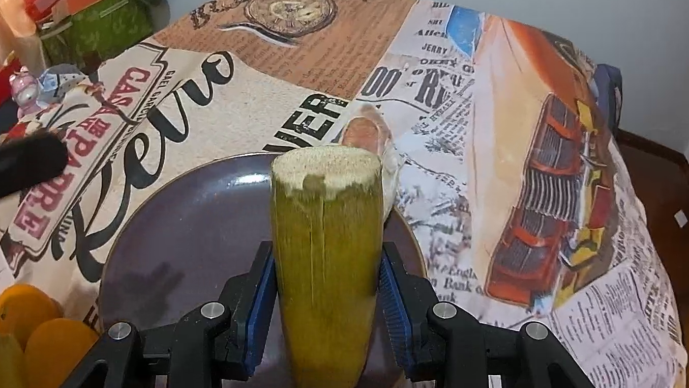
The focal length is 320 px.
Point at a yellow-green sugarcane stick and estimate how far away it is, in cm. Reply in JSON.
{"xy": [327, 192], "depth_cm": 8.6}
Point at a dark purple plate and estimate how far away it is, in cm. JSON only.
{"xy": [197, 233], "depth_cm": 19.7}
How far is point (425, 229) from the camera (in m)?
0.20
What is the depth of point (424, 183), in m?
0.23
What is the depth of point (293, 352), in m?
0.11
